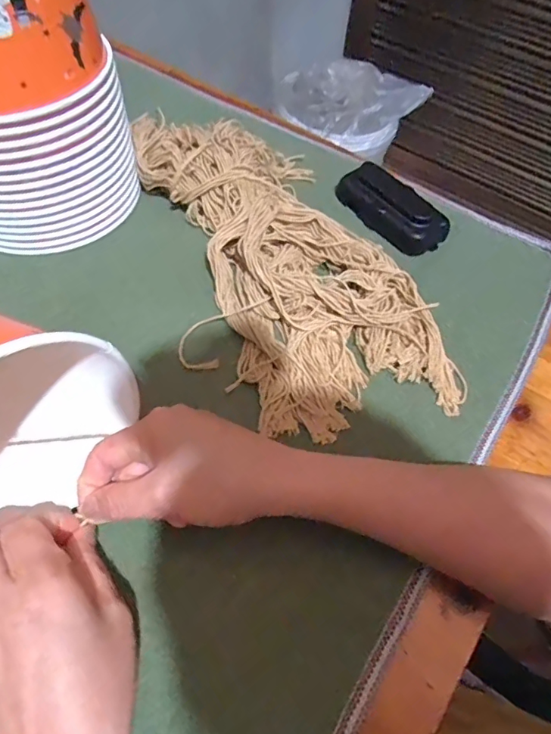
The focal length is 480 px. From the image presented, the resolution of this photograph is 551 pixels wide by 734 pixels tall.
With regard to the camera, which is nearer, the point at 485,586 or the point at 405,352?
the point at 485,586

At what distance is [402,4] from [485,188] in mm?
570

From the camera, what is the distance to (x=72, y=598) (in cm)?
21.8

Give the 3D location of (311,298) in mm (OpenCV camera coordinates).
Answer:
(27, -52, 364)

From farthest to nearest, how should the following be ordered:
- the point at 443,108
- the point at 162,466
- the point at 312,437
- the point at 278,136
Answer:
the point at 443,108
the point at 278,136
the point at 312,437
the point at 162,466

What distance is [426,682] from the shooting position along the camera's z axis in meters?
0.265

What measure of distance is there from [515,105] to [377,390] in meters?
1.297

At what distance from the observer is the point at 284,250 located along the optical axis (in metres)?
0.396

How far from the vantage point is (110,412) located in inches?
11.39

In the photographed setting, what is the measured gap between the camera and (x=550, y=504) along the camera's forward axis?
0.261 meters

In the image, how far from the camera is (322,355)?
356mm

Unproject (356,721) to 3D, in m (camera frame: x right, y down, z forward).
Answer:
(0.043, 0.186, 0.251)

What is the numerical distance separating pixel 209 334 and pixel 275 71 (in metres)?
1.107

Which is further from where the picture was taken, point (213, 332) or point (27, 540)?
point (213, 332)

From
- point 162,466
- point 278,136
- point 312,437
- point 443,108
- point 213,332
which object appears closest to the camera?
point 162,466

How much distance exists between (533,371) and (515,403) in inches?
1.66

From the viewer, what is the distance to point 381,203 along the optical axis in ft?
1.404

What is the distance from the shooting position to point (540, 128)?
4.127 ft

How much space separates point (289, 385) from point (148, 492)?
13.0cm

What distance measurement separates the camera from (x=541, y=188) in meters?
1.391

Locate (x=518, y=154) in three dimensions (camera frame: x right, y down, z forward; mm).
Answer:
(681, -594, 1335)

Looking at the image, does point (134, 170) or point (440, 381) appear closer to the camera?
point (440, 381)
